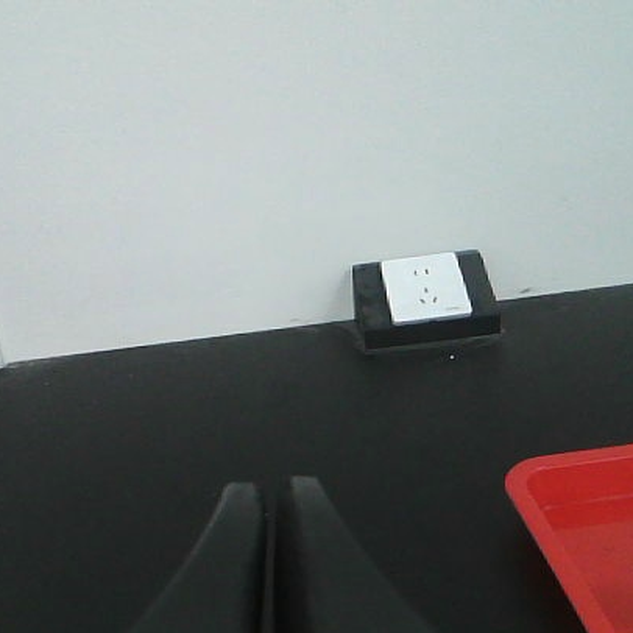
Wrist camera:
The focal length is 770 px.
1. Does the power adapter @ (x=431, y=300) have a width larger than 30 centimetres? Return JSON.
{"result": false}
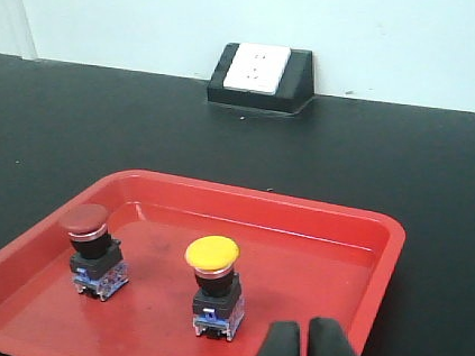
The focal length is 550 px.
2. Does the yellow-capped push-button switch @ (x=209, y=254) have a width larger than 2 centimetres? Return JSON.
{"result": true}
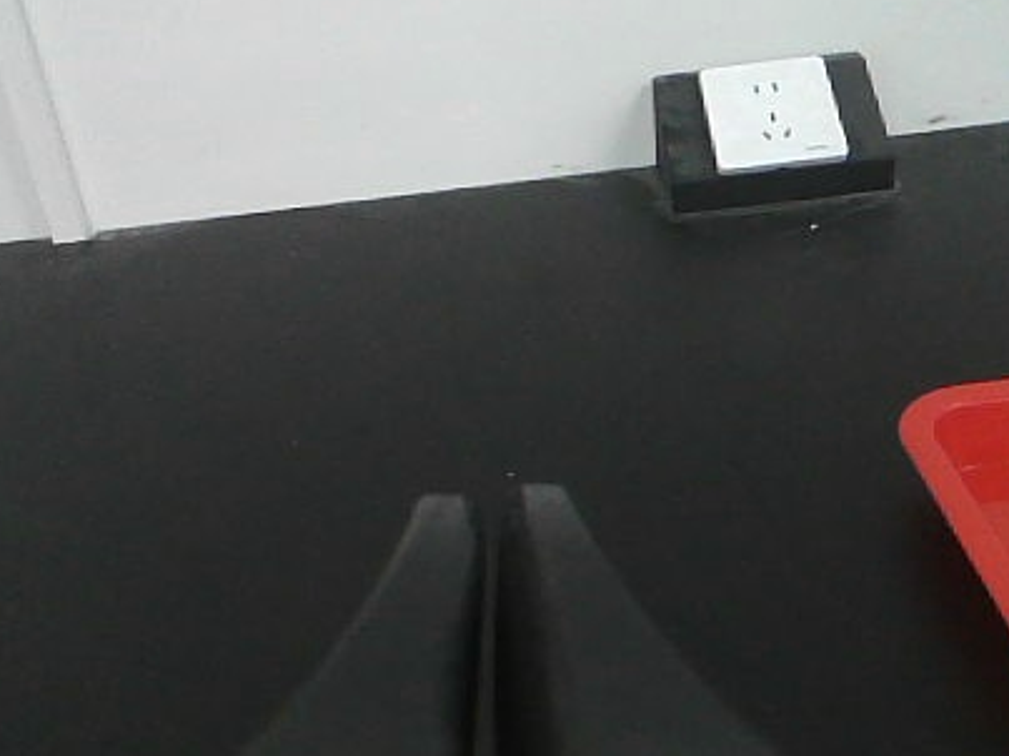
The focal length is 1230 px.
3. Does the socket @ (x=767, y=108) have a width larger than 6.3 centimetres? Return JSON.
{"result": true}
